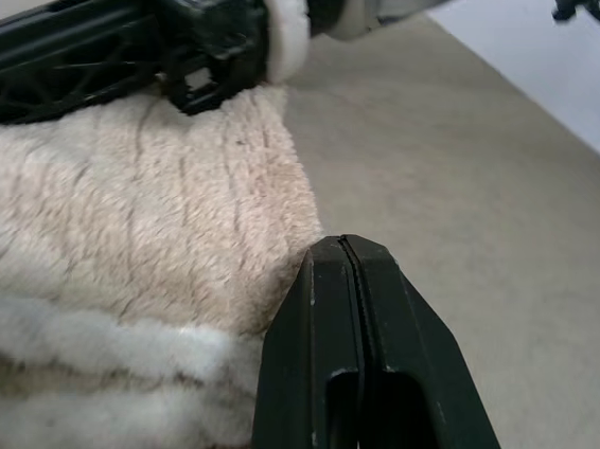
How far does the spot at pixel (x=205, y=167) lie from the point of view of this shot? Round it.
11 cm
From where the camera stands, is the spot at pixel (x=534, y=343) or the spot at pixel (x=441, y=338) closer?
the spot at pixel (x=441, y=338)
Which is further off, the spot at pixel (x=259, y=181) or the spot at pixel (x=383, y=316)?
the spot at pixel (x=259, y=181)
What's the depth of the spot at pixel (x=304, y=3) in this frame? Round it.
12 cm
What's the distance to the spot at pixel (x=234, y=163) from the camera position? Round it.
12 cm
